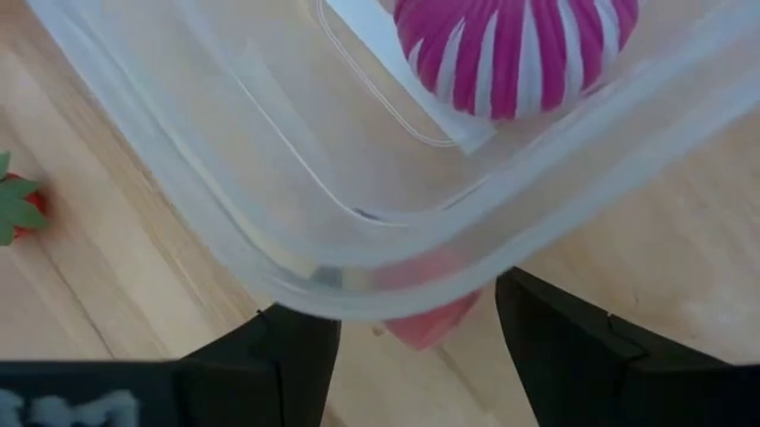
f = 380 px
Is the strawberry at pixel (21,202) on the left or right of the gripper as seen in the photo?
left

Describe the move, relative to the hand, that would put the fingertips at the purple striped ball at pixel (507,57). [centimetres] Leave out the unit. Use signs: + is right and up and forward.
1.7, 5.9, -0.7

how much further does the gripper need to advance to be level with the strawberry at pixel (21,202)
[centimetres] Leave out the unit.
5.2

